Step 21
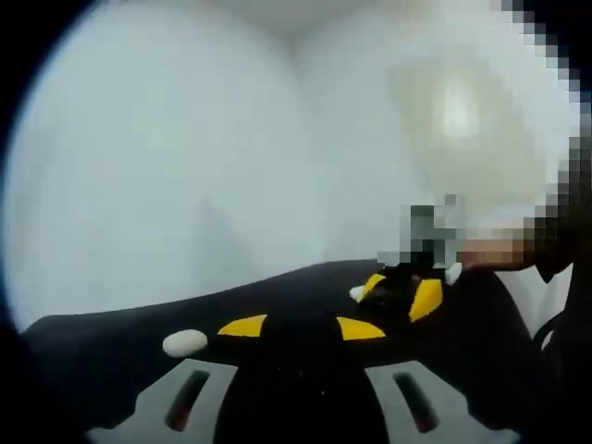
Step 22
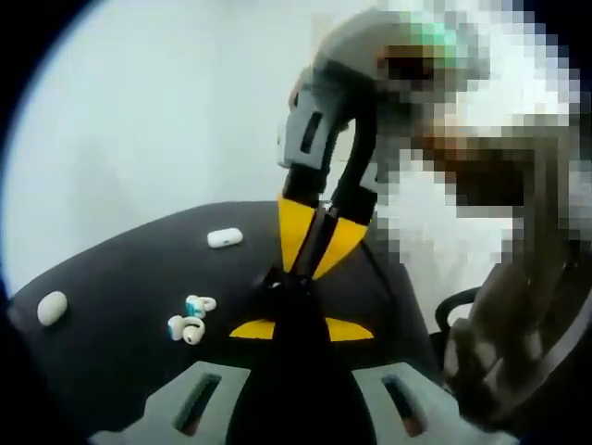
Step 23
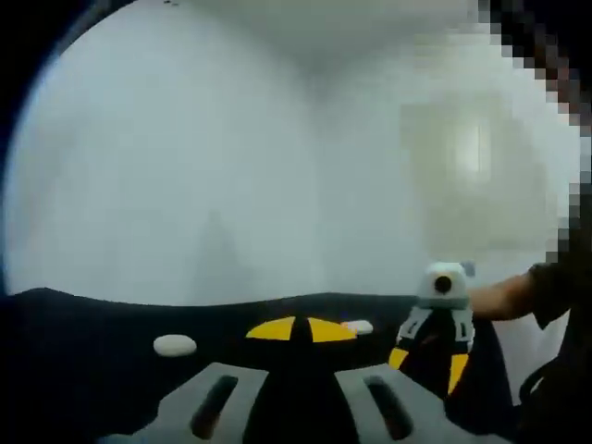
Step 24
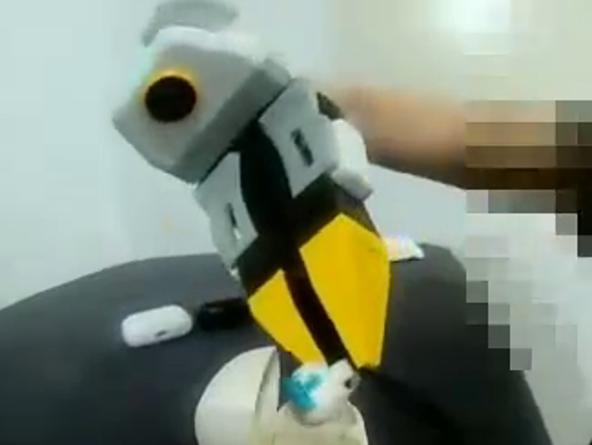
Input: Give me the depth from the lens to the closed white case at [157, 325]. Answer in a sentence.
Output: The depth is 28.1 cm.
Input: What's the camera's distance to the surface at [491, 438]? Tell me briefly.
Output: Roughly 12.4 cm.
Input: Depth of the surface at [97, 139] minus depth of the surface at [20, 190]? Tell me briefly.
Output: 17.7 cm farther.
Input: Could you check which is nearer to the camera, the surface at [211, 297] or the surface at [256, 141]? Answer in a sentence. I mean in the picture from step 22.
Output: The nearer one is the surface at [211, 297].
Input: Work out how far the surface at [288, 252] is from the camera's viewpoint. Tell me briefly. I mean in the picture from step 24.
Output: Somewhere near 14.7 cm.
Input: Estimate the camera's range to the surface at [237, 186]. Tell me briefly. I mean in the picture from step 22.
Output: Around 78.2 cm.
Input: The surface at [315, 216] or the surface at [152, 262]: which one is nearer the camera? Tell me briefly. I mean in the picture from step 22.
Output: The surface at [315, 216], by the look of it.
